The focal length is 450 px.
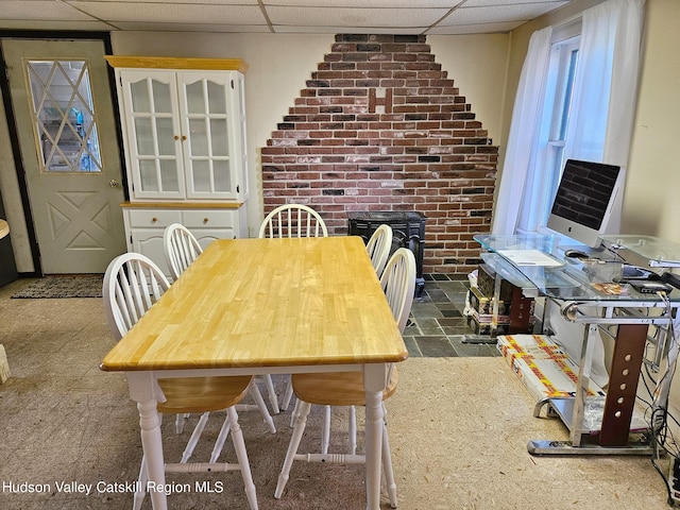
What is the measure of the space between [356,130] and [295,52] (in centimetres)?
79

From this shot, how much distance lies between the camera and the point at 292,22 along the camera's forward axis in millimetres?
3270

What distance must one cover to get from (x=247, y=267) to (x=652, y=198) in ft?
6.35

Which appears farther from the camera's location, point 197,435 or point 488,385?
point 488,385

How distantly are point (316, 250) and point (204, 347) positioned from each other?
1.10 metres

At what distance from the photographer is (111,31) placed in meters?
3.61

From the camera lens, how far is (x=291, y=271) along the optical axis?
1981 mm

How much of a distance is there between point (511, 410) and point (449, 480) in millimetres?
607

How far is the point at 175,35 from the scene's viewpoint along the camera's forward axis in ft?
11.9

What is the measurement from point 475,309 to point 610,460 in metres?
1.31

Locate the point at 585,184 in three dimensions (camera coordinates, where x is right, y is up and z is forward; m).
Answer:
(1.20, 0.34, 2.21)

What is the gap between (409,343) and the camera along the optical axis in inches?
113

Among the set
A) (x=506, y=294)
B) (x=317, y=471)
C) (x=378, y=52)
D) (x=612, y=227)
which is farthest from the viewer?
(x=378, y=52)

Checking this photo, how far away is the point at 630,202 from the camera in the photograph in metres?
2.30

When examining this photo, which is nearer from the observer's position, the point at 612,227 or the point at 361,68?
the point at 612,227

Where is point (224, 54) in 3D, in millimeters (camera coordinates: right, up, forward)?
(-942, 1637, 3701)

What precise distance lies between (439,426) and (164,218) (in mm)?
2593

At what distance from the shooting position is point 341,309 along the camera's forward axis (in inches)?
61.6

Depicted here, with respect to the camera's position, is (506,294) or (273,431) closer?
(273,431)

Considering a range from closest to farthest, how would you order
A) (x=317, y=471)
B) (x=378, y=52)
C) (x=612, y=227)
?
(x=317, y=471) < (x=612, y=227) < (x=378, y=52)

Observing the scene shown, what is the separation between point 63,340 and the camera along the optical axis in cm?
291

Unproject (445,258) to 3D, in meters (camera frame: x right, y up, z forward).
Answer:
(0.98, -0.03, 4.20)

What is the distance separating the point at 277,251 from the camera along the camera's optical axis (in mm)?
2305
